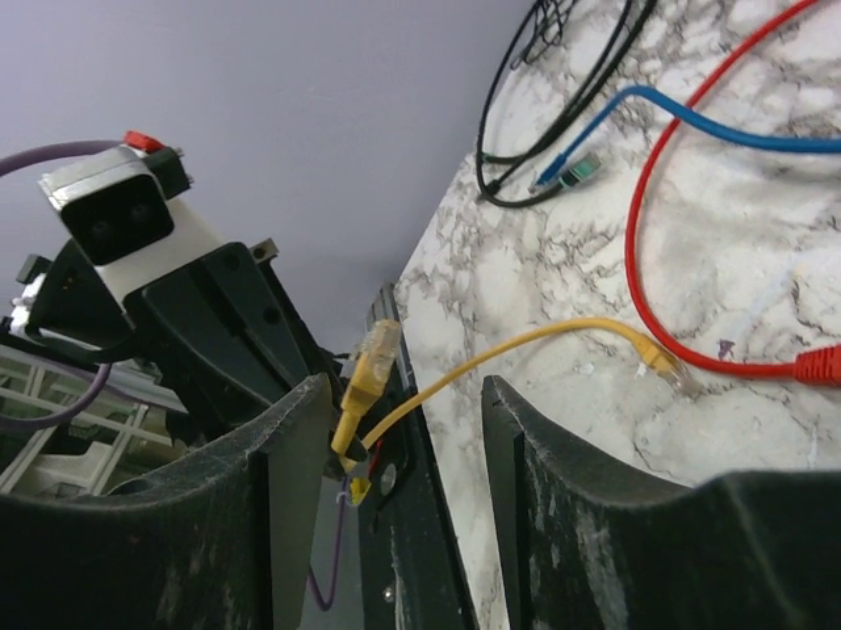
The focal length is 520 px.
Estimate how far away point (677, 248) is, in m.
0.271
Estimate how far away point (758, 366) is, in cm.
19.7
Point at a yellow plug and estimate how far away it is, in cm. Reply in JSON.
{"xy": [377, 353], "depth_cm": 15.3}
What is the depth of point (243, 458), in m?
0.086
